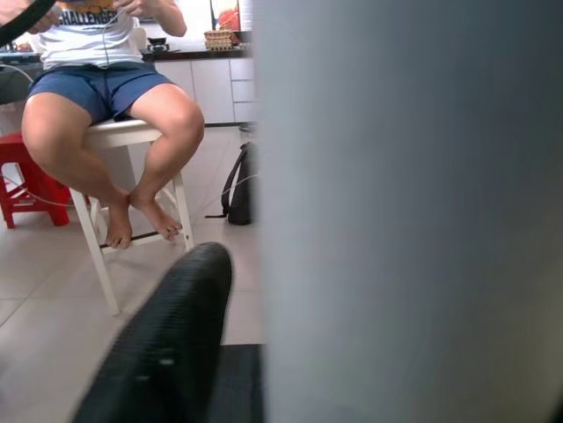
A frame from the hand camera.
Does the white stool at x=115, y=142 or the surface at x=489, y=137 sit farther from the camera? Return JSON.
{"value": "white stool at x=115, y=142"}
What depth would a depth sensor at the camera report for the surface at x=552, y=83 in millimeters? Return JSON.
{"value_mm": 65}
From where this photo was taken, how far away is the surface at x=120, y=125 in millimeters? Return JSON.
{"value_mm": 1023}
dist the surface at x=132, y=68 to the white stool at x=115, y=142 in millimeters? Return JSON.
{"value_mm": 227}
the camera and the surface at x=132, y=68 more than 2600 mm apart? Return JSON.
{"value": false}
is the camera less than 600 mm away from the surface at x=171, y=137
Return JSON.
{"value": false}
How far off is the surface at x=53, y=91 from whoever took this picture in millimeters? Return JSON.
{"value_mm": 920}
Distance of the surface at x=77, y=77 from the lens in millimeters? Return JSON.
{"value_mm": 982}
